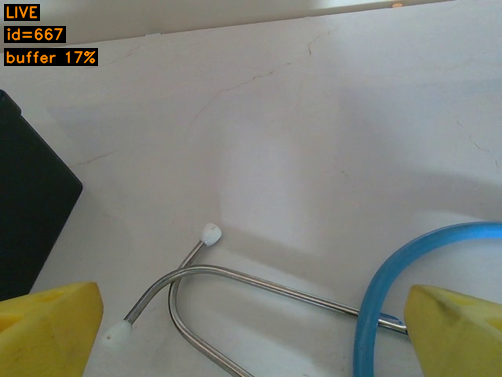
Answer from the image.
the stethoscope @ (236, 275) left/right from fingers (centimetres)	left by 0.9
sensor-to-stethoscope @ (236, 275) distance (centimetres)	17.0
